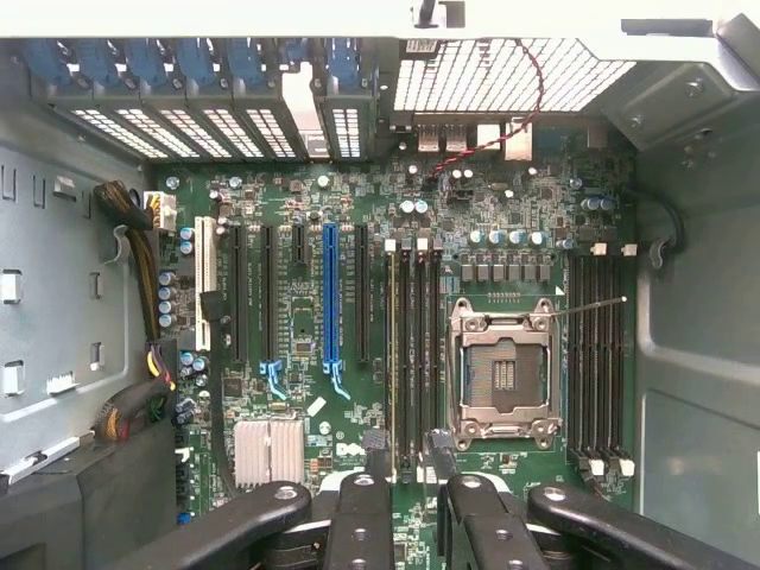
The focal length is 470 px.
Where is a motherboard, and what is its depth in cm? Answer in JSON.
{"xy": [384, 287], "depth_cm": 31.4}
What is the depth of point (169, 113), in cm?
22.0
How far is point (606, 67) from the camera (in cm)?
21.8
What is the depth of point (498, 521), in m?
0.088
